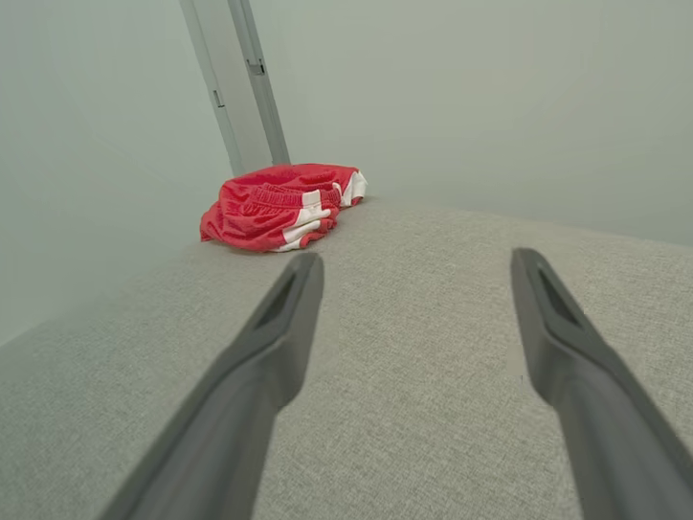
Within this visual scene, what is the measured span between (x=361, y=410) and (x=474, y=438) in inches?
2.72

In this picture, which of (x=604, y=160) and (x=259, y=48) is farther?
(x=259, y=48)

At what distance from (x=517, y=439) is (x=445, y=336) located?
9.1 cm

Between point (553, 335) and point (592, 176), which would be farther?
point (592, 176)

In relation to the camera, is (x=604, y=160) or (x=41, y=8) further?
(x=41, y=8)

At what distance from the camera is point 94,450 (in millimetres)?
326

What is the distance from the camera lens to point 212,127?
3.366 feet

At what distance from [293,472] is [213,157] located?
88.2 cm

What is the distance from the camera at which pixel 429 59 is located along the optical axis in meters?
0.764

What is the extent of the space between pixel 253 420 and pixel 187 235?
1.010 metres

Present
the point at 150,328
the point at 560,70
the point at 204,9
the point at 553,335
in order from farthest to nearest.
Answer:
the point at 204,9 > the point at 560,70 > the point at 150,328 > the point at 553,335

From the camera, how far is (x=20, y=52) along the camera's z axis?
763 millimetres

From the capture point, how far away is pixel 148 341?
0.413 metres

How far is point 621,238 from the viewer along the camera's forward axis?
16.02 inches

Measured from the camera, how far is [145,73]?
904 mm

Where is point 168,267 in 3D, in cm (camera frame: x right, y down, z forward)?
(-19.0, 0.8, 53.6)

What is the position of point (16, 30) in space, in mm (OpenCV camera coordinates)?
(-511, -357, 752)

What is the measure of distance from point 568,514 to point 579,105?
59.5 cm

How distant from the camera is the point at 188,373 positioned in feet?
1.186

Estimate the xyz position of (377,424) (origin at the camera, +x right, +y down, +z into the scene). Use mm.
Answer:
(18, 93, 272)

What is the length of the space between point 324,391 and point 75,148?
0.763m

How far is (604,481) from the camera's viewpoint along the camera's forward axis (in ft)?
0.205

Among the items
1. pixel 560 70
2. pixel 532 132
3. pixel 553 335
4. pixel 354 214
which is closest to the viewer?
pixel 553 335
